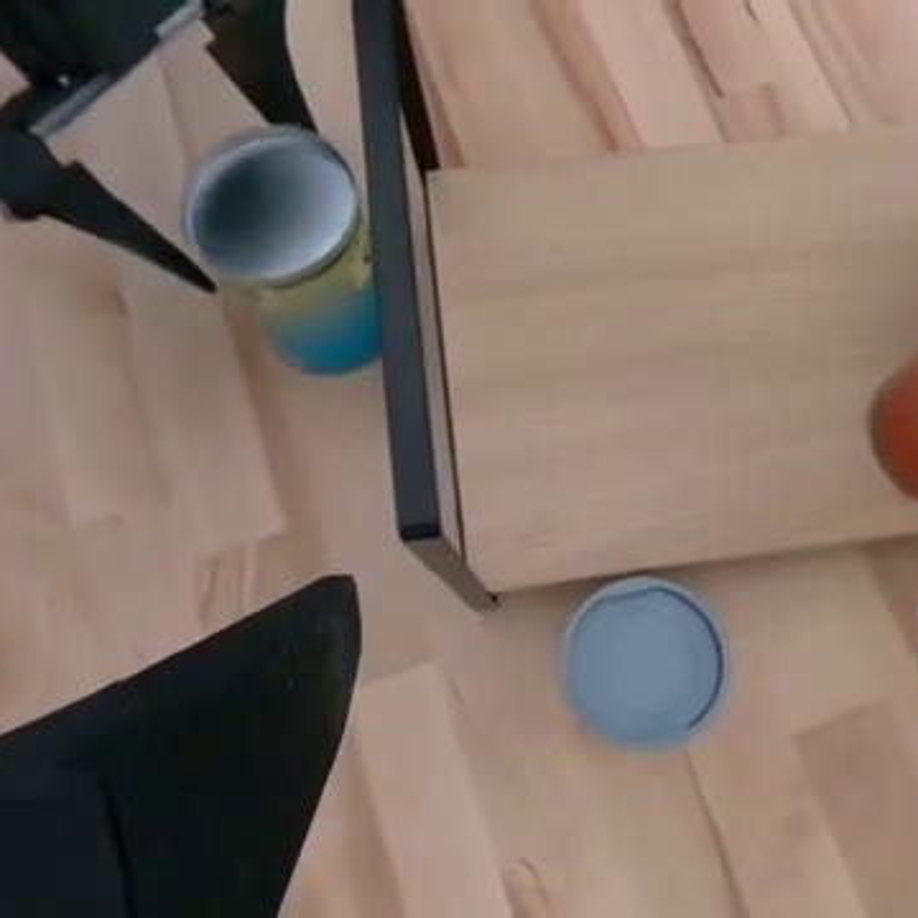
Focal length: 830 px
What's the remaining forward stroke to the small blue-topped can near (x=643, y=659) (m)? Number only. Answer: 0.180
